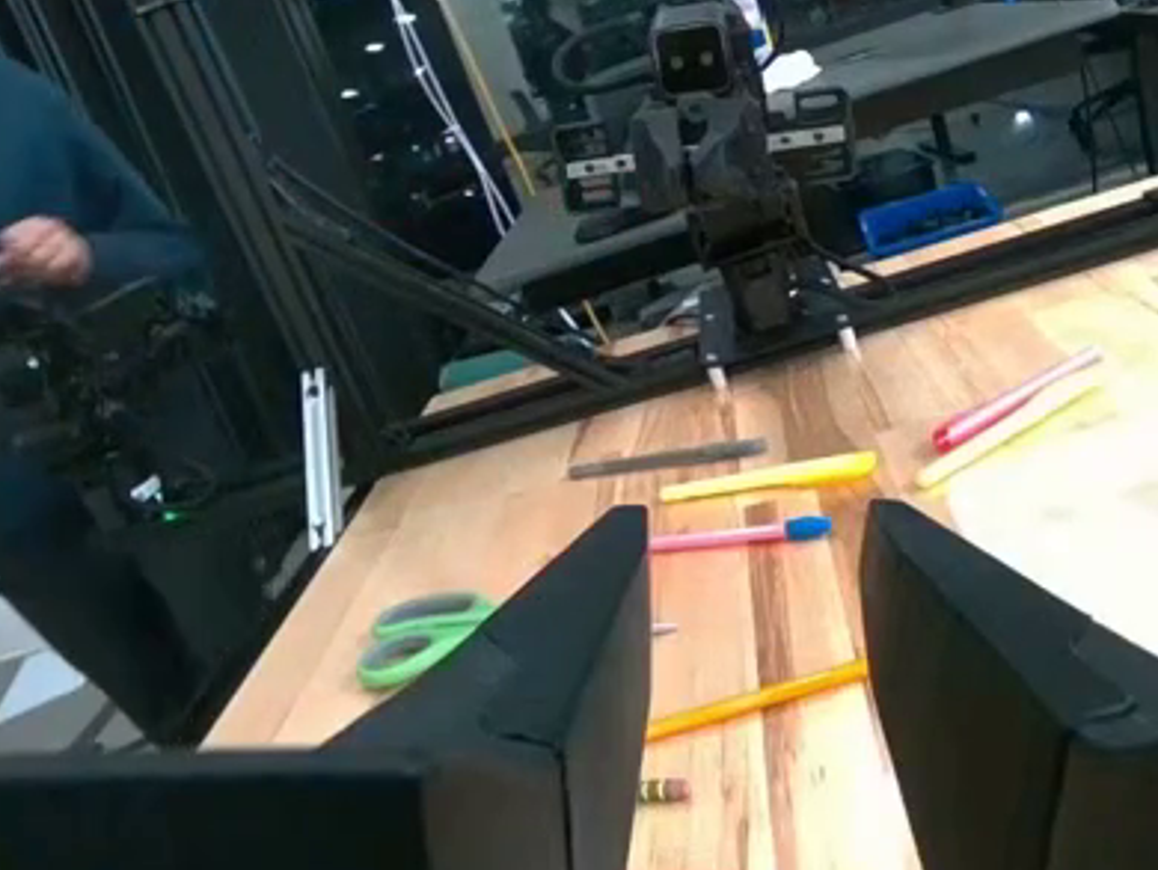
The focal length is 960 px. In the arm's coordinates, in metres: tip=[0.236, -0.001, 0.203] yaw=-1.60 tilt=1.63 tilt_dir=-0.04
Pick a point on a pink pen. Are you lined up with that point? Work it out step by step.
Pink pen: pixel (803, 527)
Spot straight below the gripper: below the picture
Gap right in the picture ≈ 0.002 m
Gap up in the picture ≈ 0.372 m
Picture right, in the arm's axes = (cos(yaw), sin(yaw)) = (cos(-1.60), sin(-1.60)) = (-0.029, -1.000)
Picture up, in the arm's axes = (-sin(yaw), cos(yaw)) = (1.000, -0.029)
Move = gap right × picture right + gap up × picture up = 0.002 × (-0.029, -1.000) + 0.372 × (1.000, -0.029) = (0.372, -0.013) m
Target = tip + move = (0.236, -0.001) + (0.372, -0.013) = (0.608, -0.014) m
Length of the move = √(0.372² + (-0.013)²) = 0.372 m
Lined up (within 0.02 m)? 0.372 ≥ 0.02, so no
